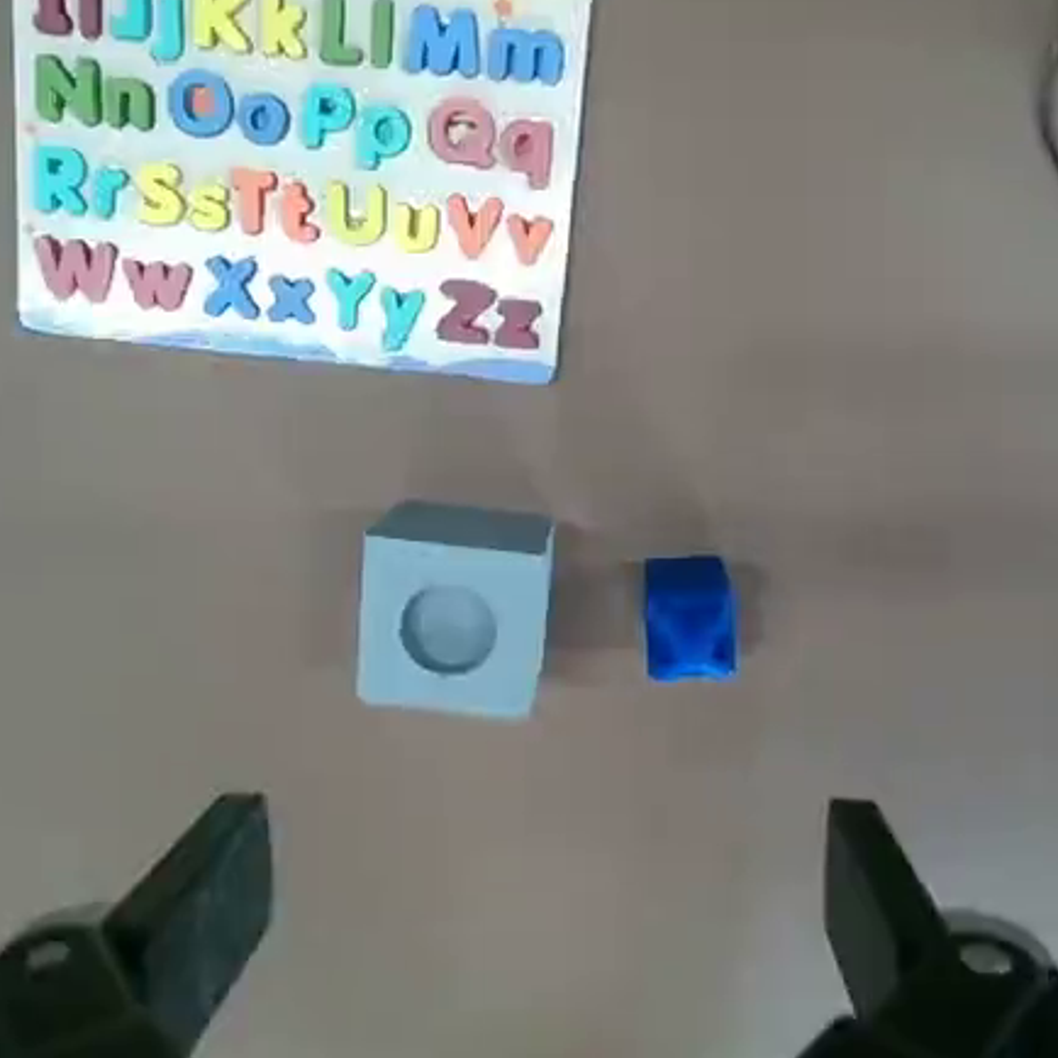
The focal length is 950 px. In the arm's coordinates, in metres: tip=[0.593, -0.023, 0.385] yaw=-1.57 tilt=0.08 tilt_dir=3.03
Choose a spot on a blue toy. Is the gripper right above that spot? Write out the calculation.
Blue toy: pixel (688, 596)
Where the gripper would land: (606, 458)
Gap right in the image ≈ 0.044 m
Gap up in the image ≈ -0.064 m
Image right, in the arm's axes = (cos(yaw), sin(yaw)) = (cos(-1.57), sin(-1.57)) = (0.001, -1.000)
Image up, in the arm's axes = (-sin(yaw), cos(yaw)) = (1.000, 0.001)
Move = gap right * image right + gap up * image up = 0.044 * (0.001, -1.000) + (-0.064) * (1.000, 0.001) = (-0.064, -0.044) m
Target = tip + move = (0.593, -0.023) + (-0.064, -0.044) = (0.529, -0.067) m
Distance to move = sqrt((-0.064)^2 + (-0.044)^2) = 0.078 m
Lined up (within 0.02 m)? 0.078 >= 0.02, so no
